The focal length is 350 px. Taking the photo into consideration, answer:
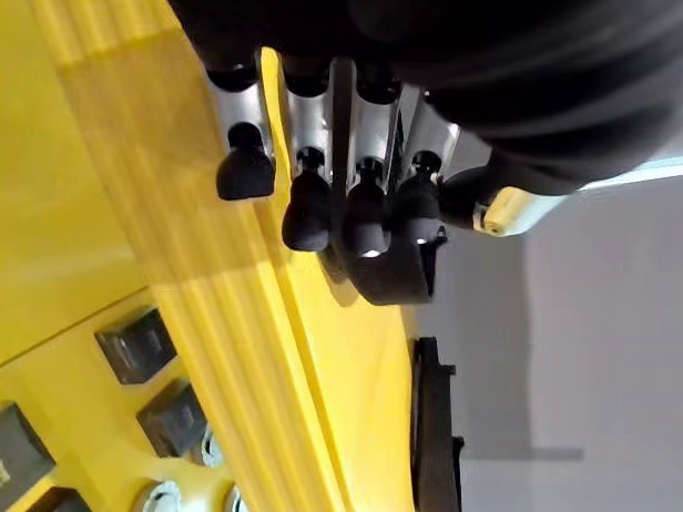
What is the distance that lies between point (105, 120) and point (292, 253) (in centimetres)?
7.3

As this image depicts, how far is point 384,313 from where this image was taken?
0.271m

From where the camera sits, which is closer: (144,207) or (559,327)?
(144,207)

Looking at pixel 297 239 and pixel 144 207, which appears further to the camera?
pixel 144 207

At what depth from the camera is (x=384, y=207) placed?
0.099 m

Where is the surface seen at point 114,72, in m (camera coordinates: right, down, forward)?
(-0.071, -0.057, 0.113)

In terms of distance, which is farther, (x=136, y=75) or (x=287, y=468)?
(x=287, y=468)

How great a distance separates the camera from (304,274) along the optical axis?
0.439 ft

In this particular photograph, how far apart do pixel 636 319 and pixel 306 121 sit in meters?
0.873

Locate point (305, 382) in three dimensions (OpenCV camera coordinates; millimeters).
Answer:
(-14, 50, 133)

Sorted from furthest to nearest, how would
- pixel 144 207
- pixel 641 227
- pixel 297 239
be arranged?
1. pixel 641 227
2. pixel 144 207
3. pixel 297 239

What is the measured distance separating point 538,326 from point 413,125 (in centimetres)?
79.7

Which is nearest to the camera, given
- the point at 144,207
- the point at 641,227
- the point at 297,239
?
the point at 297,239

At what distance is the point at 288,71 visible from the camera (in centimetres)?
8.7

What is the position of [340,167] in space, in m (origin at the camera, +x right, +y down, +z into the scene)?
(0.000, -0.029, 0.115)

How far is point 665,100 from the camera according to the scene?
52 mm

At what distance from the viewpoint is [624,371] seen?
714 millimetres

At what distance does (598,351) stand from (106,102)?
907 millimetres

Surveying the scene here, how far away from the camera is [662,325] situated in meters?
0.684

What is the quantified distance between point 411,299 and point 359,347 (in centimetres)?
4.8

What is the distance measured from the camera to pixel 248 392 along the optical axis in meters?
0.133

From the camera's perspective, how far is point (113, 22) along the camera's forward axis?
0.109 meters
